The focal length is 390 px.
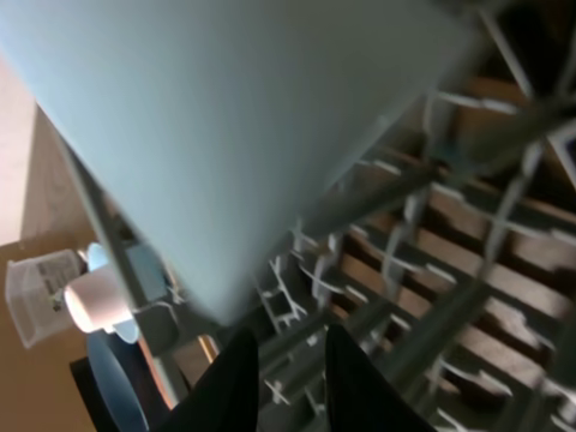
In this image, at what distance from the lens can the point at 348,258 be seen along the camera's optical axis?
0.751ft

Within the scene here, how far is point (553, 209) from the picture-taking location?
0.148 meters

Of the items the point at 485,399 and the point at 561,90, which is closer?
the point at 561,90

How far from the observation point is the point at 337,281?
233 millimetres

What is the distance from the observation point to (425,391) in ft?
0.678

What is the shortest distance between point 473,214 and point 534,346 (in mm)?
63

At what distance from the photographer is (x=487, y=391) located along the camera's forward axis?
19.1 cm

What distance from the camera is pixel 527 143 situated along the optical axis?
5.49 inches

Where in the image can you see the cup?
(226, 132)

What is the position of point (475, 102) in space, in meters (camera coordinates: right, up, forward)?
(0.073, 0.044, 0.152)

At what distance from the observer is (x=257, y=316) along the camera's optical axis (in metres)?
0.277

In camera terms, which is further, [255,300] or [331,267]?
[255,300]

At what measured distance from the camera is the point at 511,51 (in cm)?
13.8

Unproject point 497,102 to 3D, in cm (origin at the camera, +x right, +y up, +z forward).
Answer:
(7.9, 4.3, 14.8)

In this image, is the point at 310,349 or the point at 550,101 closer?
the point at 550,101

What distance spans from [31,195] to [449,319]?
0.920 meters

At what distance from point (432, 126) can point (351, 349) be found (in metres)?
0.123

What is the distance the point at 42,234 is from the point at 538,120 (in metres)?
0.983
